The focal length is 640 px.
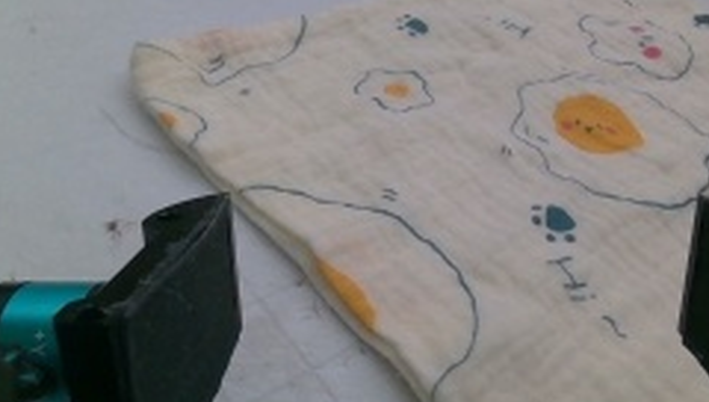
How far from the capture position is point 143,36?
0.819ft

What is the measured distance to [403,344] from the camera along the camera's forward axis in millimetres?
157

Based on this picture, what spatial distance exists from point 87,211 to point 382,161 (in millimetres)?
89

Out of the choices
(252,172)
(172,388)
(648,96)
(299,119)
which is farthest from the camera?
(648,96)

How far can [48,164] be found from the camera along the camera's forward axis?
191 millimetres

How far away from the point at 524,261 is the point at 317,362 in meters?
0.069

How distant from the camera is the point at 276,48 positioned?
0.837 ft

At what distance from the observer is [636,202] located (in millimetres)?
208

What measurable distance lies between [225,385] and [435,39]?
0.182m

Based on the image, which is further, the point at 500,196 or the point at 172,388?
the point at 500,196

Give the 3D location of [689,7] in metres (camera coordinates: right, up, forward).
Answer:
(0.184, 0.106, 0.338)

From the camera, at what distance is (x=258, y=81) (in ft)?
0.774

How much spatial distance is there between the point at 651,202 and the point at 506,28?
12.0cm

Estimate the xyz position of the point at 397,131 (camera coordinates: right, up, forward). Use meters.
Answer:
(0.015, 0.024, 0.223)

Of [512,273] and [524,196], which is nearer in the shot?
[512,273]

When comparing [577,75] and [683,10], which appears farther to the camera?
[683,10]

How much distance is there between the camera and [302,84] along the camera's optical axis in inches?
9.38

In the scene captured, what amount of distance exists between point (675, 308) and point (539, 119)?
91 millimetres

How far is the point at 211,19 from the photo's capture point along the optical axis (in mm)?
266

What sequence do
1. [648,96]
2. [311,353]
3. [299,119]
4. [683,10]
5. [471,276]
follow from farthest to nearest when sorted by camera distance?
1. [683,10]
2. [648,96]
3. [299,119]
4. [471,276]
5. [311,353]

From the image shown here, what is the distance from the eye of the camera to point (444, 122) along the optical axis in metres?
0.230

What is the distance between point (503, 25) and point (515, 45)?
0.019m

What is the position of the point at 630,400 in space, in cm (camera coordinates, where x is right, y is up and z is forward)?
(6.7, -4.9, 15.1)
